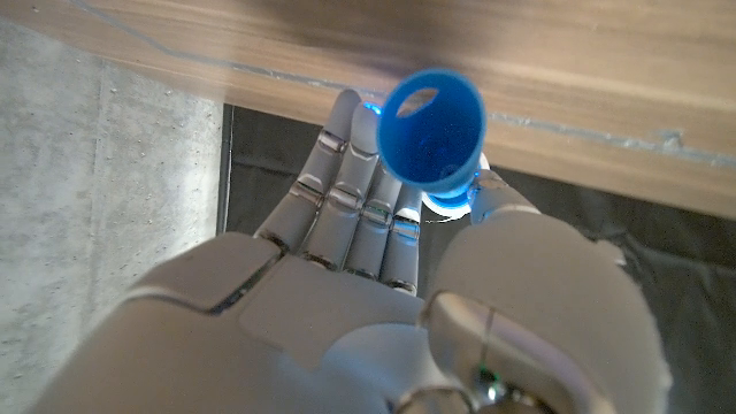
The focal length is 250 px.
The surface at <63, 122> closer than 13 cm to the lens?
No.

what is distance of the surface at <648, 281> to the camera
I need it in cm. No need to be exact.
Approximately 40 cm.

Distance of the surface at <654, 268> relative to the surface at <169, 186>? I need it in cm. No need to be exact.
Roughly 84 cm.

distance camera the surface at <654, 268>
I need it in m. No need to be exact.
Around 0.40 m.

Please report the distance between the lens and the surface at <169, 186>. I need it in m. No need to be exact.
About 0.49 m from the camera.

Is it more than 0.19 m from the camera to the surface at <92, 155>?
Yes.

